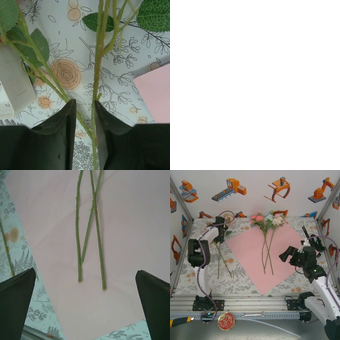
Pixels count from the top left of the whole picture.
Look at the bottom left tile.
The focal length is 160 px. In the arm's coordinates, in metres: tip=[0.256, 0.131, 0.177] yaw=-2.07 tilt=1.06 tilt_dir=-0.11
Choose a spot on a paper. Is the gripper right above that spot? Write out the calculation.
Paper: at (140, 215)
Going straight down, the gripper lands at: (139, 268)
Error right in the image ~ 0.004 m
Error up in the image ~ 0.093 m
Image right, in the arm's axes = (cos(yaw), sin(yaw)) = (cos(-2.07), sin(-2.07)) = (-0.479, -0.878)
Image up, in the arm's axes = (-sin(yaw), cos(yaw)) = (0.878, -0.479)
Move = error right * image right + error up * image up = 0.004 * (-0.479, -0.878) + 0.093 * (0.878, -0.479) = (0.080, -0.048) m
Target = tip + move = (0.256, 0.131) + (0.080, -0.048) = (0.336, 0.083) m
Length of the move = sqrt(0.080**2 + (-0.048)**2) = 0.093 m
Lined up (within 0.02 m)? 0.093 >= 0.02, so no
